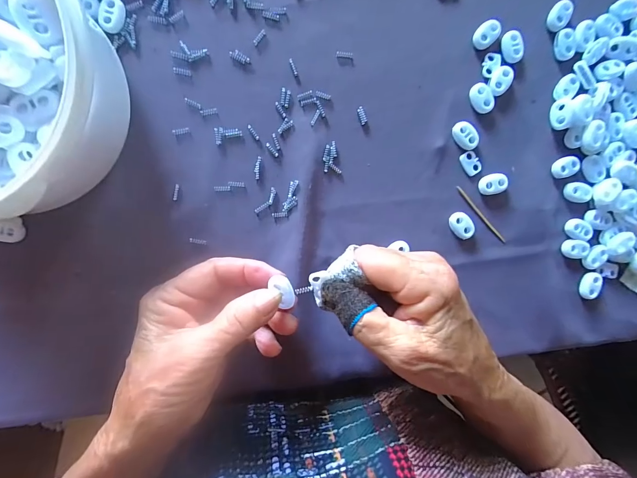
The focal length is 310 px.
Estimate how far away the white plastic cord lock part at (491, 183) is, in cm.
24.6
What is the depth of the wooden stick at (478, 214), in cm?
24.7
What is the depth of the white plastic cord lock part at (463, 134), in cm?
24.0
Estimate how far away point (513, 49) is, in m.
0.232
